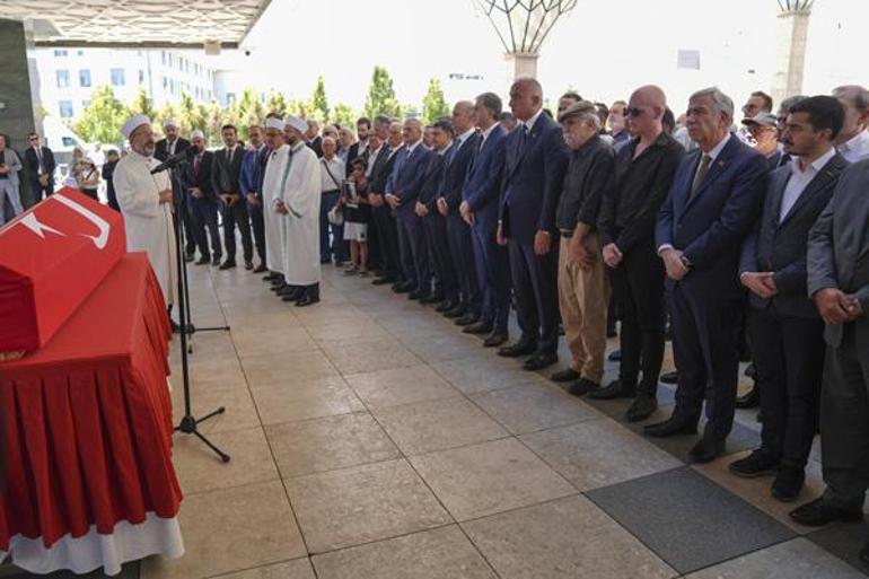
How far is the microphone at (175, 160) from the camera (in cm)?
359.8
